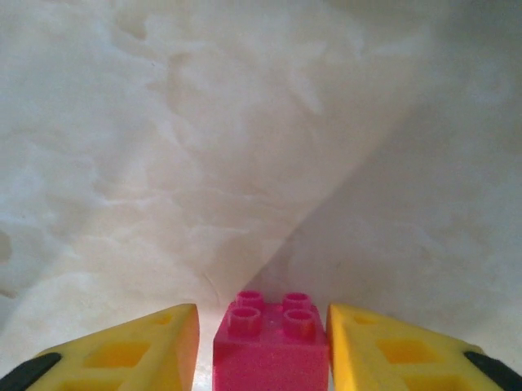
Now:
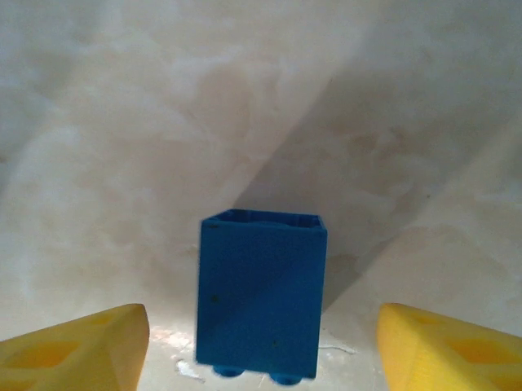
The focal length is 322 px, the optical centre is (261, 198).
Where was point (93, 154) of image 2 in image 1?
[105, 301]
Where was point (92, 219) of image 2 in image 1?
hidden
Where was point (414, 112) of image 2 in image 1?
[411, 302]
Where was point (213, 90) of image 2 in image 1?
[230, 258]
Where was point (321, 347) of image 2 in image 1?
out of view
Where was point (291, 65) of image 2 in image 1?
[305, 246]
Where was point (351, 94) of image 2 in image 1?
[356, 280]
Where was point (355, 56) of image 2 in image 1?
[363, 246]
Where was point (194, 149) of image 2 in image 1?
[206, 310]
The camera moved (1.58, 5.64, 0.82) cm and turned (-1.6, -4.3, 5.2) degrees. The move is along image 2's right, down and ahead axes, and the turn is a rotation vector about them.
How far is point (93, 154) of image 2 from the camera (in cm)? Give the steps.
Match in image 1: (105, 301)
Lens distortion: small
Corrected for the turn = (105, 301) rotated by (1.6, 4.3, -5.2) degrees = (144, 300)
Parallax in y = 300 - 154 = 146 px
Pixels from centre = 300 - 198 = 102 px
Depth = (focal length · move down - pixels from centre · move ahead) / parallax = (322 · 5.64 - 102 · 0.82) / 146 = (1816.08 - 83.64) / 146 = 1732.44 / 146 = 11.9 cm
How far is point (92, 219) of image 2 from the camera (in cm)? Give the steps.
Match in image 1: hidden, so can't triangulate
Depth ≈ 11.9 cm
